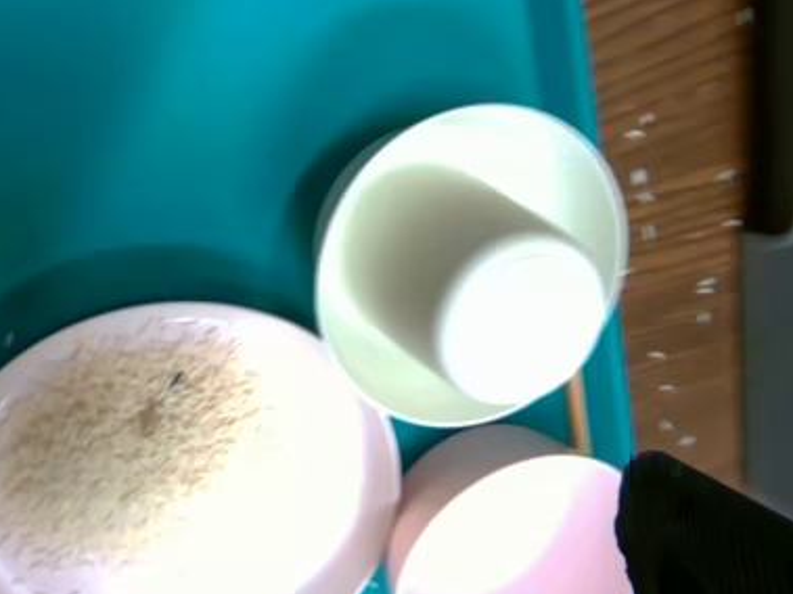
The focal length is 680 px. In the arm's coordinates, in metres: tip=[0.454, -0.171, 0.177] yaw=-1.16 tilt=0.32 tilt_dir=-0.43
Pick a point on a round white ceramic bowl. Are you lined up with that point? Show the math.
Round white ceramic bowl: pixel (302, 567)
Going straight down, the gripper lands at: (186, 215)
Offset right in the picture ≈ 0.047 m
Offset up in the picture ≈ -0.163 m
Picture right, in the arm's axes = (cos(yaw), sin(yaw)) = (cos(-1.16), sin(-1.16)) = (0.399, -0.917)
Picture up, in the arm's axes = (-sin(yaw), cos(yaw)) = (0.917, 0.399)
Move = offset right × picture right + offset up × picture up = 0.047 × (0.399, -0.917) + (-0.163) × (0.917, 0.399) = (-0.131, -0.108) m
New position = tip + move = (0.454, -0.171) + (-0.131, -0.108) = (0.323, -0.279) m
Length of the move = √((-0.131)² + (-0.108)²) = 0.170 m
Lined up (within 0.02 m)? 0.170 ≥ 0.02, so no
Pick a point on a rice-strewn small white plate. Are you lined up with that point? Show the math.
Rice-strewn small white plate: pixel (275, 530)
Going straight down, the gripper lands at: (186, 215)
Offset right in the picture ≈ 0.034 m
Offset up in the picture ≈ -0.142 m
Picture right, in the arm's axes = (cos(yaw), sin(yaw)) = (cos(-1.16), sin(-1.16)) = (0.399, -0.917)
Picture up, in the arm's axes = (-sin(yaw), cos(yaw)) = (0.917, 0.399)
Move = offset right × picture right + offset up × picture up = 0.034 × (0.399, -0.917) + (-0.142) × (0.917, 0.399) = (-0.117, -0.088) m
New position = tip + move = (0.454, -0.171) + (-0.117, -0.088) = (0.337, -0.259) m
Length of the move = √((-0.117)² + (-0.088)²) = 0.146 m
Lined up (within 0.02 m)? 0.146 ≥ 0.02, so no
